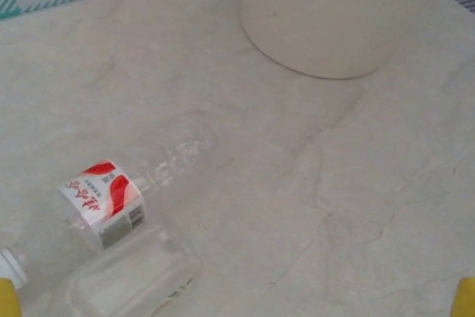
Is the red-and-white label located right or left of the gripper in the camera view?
left
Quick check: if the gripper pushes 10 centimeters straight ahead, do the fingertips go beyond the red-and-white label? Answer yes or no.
no
